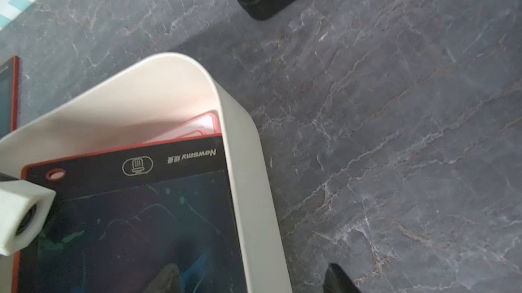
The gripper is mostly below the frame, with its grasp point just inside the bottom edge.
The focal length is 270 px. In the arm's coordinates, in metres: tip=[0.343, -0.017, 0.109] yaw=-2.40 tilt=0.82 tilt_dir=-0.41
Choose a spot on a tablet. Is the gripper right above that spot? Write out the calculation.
Tablet: pixel (141, 213)
Where the gripper would land: (314, 252)
Gap right in the picture ≈ -0.097 m
Gap up in the picture ≈ 0.024 m
Picture right, in the arm's axes = (cos(yaw), sin(yaw)) = (cos(-2.40), sin(-2.40)) = (-0.737, -0.675)
Picture up, in the arm's axes = (-sin(yaw), cos(yaw)) = (0.675, -0.737)
Move = gap right · picture right + gap up · picture up = -0.097 · (-0.737, -0.675) + 0.024 · (0.675, -0.737) = (0.088, 0.048) m
New position = tip + move = (0.343, -0.017) + (0.088, 0.048) = (0.431, 0.031) m
Distance to move = √(0.088² + 0.048²) = 0.100 m
Lined up (within 0.02 m)? 0.100 ≥ 0.02, so no
